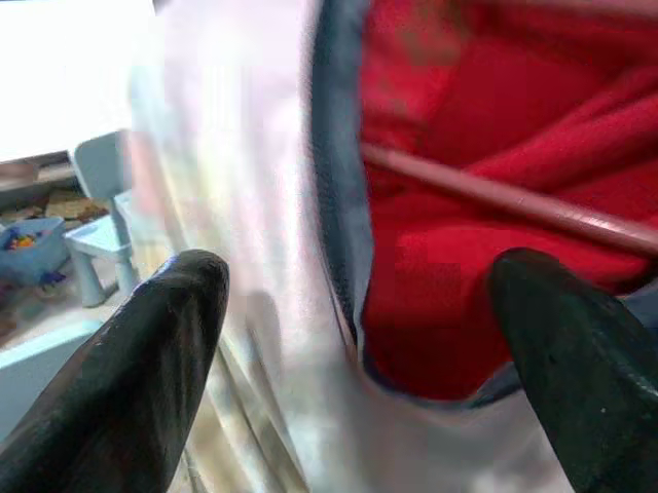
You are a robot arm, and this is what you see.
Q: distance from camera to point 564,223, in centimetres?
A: about 10.4 centimetres
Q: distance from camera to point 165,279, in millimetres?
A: about 79 millimetres
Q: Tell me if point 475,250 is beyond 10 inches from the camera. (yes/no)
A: no
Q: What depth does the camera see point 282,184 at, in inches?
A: about 4.3 inches
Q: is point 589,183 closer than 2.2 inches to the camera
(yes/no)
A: no
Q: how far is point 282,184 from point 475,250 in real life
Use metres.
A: about 0.055 metres
